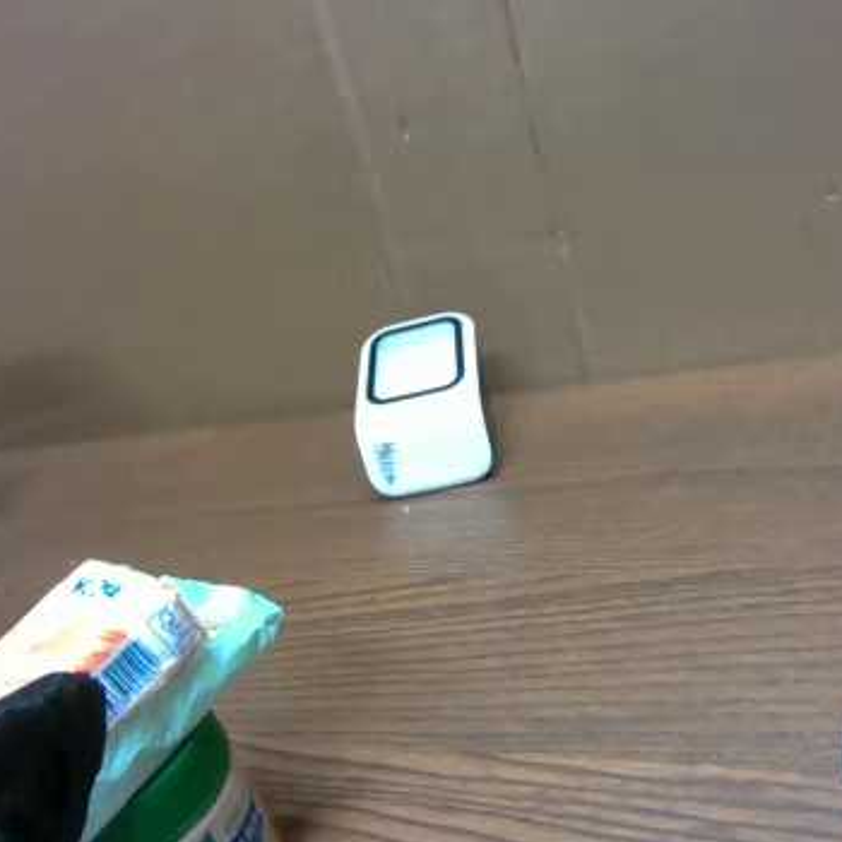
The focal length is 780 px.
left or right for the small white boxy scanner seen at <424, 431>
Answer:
left
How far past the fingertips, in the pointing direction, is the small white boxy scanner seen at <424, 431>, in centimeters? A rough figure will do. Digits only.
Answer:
41
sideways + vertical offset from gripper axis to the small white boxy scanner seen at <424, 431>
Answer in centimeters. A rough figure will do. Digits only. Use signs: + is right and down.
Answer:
-4, 15
